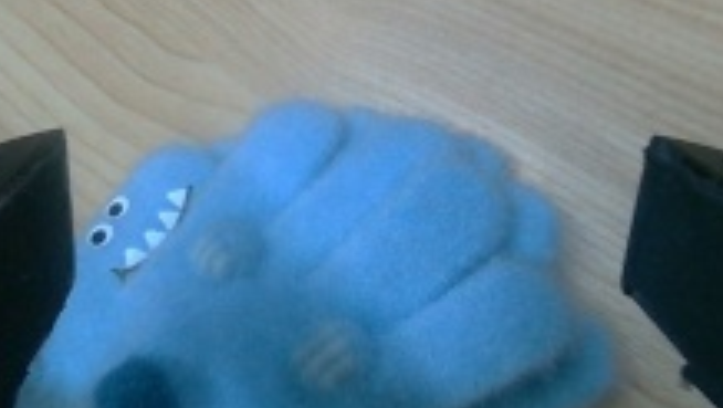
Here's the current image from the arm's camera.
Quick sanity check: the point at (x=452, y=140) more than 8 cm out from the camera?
yes
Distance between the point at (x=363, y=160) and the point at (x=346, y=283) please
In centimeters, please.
2.7
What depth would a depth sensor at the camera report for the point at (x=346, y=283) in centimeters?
12.9
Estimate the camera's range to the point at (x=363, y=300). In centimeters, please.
12.7
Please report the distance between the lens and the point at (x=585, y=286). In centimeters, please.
14.1
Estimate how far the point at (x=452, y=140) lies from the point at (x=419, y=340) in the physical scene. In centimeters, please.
4.4
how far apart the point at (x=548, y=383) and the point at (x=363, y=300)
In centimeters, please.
3.3
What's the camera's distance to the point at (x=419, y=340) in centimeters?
12.4
